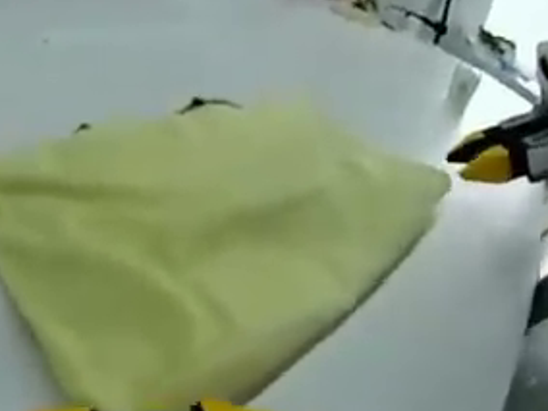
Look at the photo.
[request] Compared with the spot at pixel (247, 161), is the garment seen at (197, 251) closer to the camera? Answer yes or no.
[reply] yes
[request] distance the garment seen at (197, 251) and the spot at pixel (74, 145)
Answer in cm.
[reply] around 12.2 centimetres
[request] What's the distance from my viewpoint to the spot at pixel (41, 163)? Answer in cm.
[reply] around 22.7 centimetres
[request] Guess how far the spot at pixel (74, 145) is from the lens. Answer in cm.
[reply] around 25.1 centimetres
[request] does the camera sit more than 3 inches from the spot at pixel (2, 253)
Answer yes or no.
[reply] yes
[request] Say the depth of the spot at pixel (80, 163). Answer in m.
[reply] around 0.236 metres
